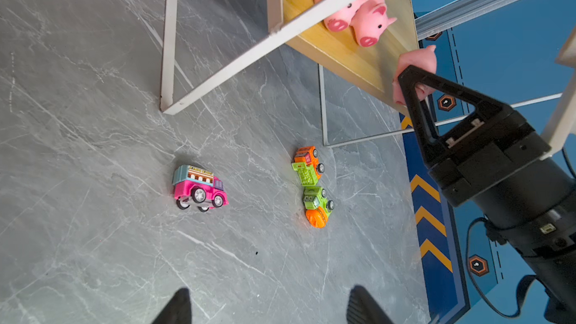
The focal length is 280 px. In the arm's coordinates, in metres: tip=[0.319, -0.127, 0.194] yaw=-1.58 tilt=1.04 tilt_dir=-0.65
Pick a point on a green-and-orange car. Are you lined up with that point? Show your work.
Green-and-orange car: at (318, 207)
Where the gripper would land if lowered vertically: (98, 265)
Gap right in the image ≈ 0.259 m
Gap up in the image ≈ 0.054 m
Image right, in the arm's axes = (cos(yaw), sin(yaw)) = (cos(-1.58), sin(-1.58)) = (-0.009, -1.000)
Image up, in the arm's axes = (-sin(yaw), cos(yaw)) = (1.000, -0.009)
Move = gap right * image right + gap up * image up = 0.259 * (-0.009, -1.000) + 0.054 * (1.000, -0.009) = (0.052, -0.259) m
Goal = tip + move = (0.319, -0.127) + (0.052, -0.259) = (0.371, -0.386) m
Length of the move = sqrt(0.052^2 + (-0.259)^2) = 0.264 m
Lined up (within 0.02 m)? 0.264 >= 0.02, so no
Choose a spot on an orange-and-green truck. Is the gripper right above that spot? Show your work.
Orange-and-green truck: at (308, 165)
Where the gripper would land if lowered vertically: (98, 265)
Gap right in the image ≈ 0.237 m
Gap up in the image ≈ 0.107 m
Image right, in the arm's axes = (cos(yaw), sin(yaw)) = (cos(-1.58), sin(-1.58)) = (-0.009, -1.000)
Image up, in the arm's axes = (-sin(yaw), cos(yaw)) = (1.000, -0.009)
Move = gap right * image right + gap up * image up = 0.237 * (-0.009, -1.000) + 0.107 * (1.000, -0.009) = (0.105, -0.238) m
Goal = tip + move = (0.319, -0.127) + (0.105, -0.238) = (0.424, -0.365) m
Length of the move = sqrt(0.105^2 + (-0.238)^2) = 0.260 m
Lined up (within 0.02 m)? 0.260 >= 0.02, so no
